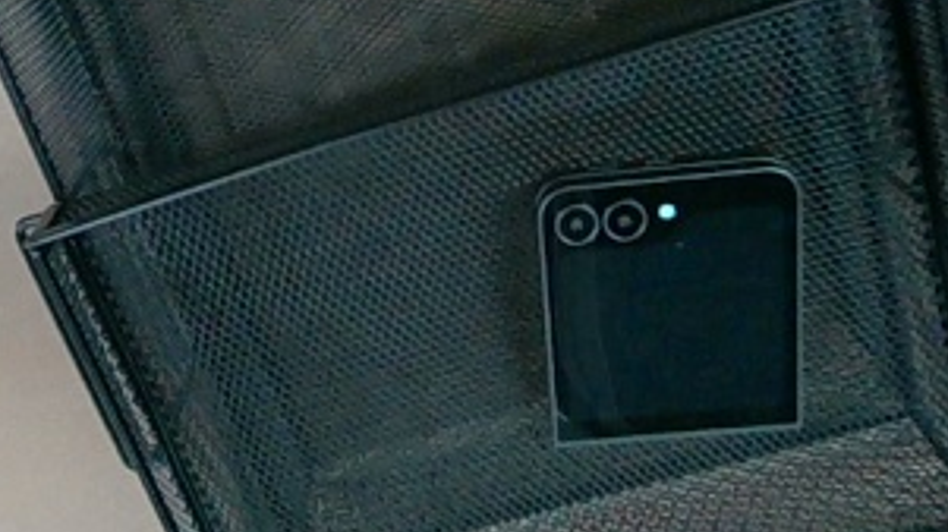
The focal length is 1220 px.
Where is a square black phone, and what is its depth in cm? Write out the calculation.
Pixel: (672, 266)
Endpoints: (547, 310), (799, 291)
Size in pixels = √((799 - 547)² + (310 - 291)²) = 253 px
Real size ≈ 7.0 cm
Depth = focal length × real size / size in pixels = 1220 × 7.0 / 253 = 33.8 cm
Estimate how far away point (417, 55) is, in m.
0.468
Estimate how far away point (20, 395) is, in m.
0.528
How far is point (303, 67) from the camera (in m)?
0.473
